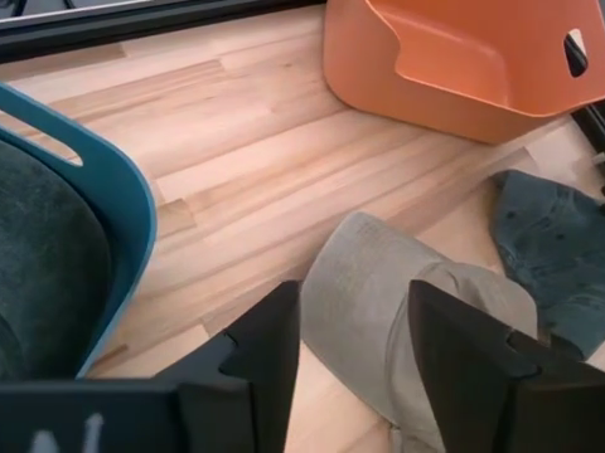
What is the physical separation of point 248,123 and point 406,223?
0.176m

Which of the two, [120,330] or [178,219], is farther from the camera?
[178,219]

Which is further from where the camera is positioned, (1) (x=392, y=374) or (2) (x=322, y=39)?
(2) (x=322, y=39)

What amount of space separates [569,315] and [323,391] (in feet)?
0.777

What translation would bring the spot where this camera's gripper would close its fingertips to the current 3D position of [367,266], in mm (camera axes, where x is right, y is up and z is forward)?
(34, -10, 197)

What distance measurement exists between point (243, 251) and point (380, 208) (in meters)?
0.139

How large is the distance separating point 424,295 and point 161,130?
0.309 metres

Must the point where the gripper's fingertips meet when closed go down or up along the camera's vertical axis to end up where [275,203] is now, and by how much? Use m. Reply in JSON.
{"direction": "up", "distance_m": 0.040}

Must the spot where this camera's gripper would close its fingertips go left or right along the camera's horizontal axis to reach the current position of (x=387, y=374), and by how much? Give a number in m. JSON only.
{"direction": "right", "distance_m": 0.045}

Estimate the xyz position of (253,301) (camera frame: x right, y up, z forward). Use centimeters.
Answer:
(-3.8, -5.9, 32.4)

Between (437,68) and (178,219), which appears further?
(437,68)

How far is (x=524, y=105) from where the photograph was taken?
1.596ft

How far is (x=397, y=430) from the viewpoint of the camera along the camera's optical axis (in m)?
0.308

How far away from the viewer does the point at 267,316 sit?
0.082 m

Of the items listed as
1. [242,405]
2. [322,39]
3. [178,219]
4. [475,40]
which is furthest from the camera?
[475,40]

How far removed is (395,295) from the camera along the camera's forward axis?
299 millimetres

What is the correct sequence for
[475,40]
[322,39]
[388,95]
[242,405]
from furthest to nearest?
[475,40], [322,39], [388,95], [242,405]

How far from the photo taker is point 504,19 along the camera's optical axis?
49.0 cm

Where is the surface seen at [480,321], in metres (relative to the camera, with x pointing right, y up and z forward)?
(0.035, -0.019, 0.078)

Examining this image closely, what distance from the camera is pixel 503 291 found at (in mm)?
293

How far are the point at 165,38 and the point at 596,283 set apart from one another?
1.536 ft

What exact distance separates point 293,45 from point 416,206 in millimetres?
209

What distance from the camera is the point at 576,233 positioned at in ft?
1.298

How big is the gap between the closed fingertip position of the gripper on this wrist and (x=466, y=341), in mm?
40

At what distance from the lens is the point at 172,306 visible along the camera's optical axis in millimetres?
304

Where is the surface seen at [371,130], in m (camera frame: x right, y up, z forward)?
(0.071, 0.099, 0.418)

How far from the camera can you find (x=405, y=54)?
0.472 metres
